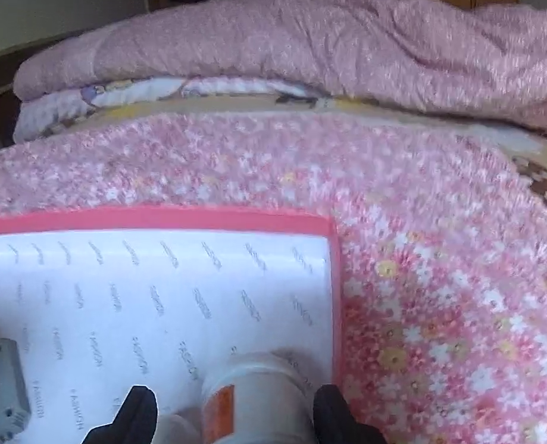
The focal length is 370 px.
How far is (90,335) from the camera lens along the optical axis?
178 mm

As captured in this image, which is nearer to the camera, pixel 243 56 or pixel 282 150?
pixel 282 150

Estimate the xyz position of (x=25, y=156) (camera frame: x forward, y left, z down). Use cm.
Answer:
(46.3, 36.8, -12.1)

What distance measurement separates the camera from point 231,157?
0.37 meters

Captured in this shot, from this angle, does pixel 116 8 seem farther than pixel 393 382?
Yes

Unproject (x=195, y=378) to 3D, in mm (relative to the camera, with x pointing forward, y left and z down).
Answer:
(159, 37, 73)

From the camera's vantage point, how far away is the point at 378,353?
16.8 centimetres

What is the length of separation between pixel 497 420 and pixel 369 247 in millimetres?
129

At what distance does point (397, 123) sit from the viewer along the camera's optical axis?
1.590 ft

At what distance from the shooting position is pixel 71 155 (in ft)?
1.40

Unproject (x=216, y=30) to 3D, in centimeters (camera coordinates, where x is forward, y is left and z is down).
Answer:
(65.7, 10.1, -38.9)

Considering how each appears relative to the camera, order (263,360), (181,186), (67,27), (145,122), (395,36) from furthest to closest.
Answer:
(67,27)
(395,36)
(145,122)
(181,186)
(263,360)

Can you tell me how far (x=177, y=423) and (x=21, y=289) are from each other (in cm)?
16.2

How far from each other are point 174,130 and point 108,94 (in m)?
0.39

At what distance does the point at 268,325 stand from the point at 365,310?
53 mm

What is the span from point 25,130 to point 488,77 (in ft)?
3.24

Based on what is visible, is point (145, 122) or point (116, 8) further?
point (116, 8)

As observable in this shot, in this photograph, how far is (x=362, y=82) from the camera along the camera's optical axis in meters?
0.60

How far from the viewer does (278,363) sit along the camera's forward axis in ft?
0.41

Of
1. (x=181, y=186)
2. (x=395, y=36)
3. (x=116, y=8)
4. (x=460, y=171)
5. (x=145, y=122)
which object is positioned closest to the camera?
(x=181, y=186)

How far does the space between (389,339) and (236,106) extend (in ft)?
1.78

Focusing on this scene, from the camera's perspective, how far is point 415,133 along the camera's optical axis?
454mm

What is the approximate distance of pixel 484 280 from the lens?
189 millimetres
